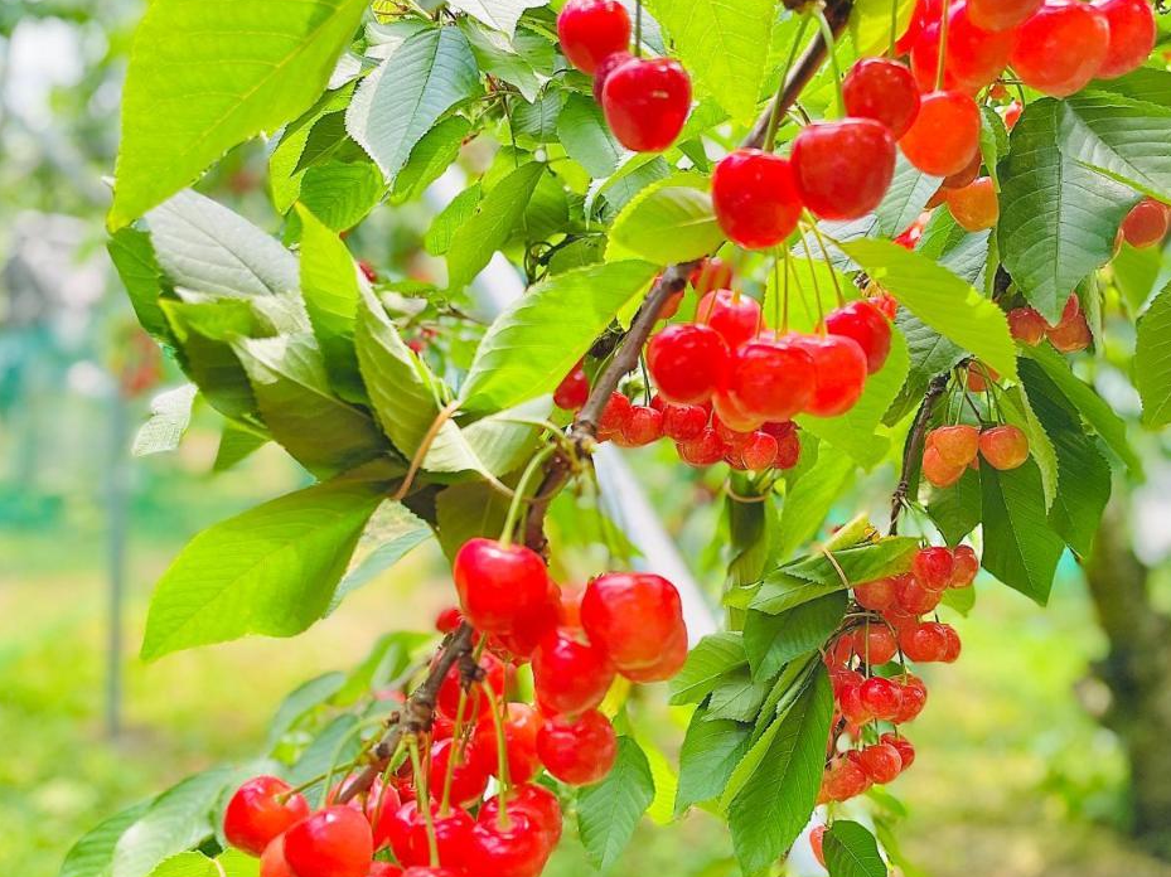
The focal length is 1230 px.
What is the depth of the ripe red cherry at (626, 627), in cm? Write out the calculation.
Edge pixels: (634, 571), (634, 681)
Actual span ≈ 3.5 cm
Apparent span = 681 - 571 = 110 px
Distance = focal length * actual span / apparent span = 1230 * 3.5 / 110 = 39.1 cm
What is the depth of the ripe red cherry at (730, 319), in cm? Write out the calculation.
Edge pixels: (706, 294), (755, 336)
Actual span ≈ 2.5 cm
Apparent span = sqrt((755 - 706)^2 + (336 - 294)^2) = 65 px
Distance = focal length * actual span / apparent span = 1230 * 2.5 / 65 = 47.3 cm
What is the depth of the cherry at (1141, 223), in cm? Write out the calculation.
Edge pixels: (1144, 198), (1144, 248)
Actual span ≈ 2.4 cm
Apparent span = 248 - 198 = 50 px
Distance = focal length * actual span / apparent span = 1230 * 2.4 / 50 = 59.0 cm
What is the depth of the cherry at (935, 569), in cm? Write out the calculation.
Edge pixels: (933, 546), (933, 591)
Actual span ≈ 2.1 cm
Apparent span = 591 - 546 = 45 px
Distance = focal length * actual span / apparent span = 1230 * 2.1 / 45 = 57.4 cm
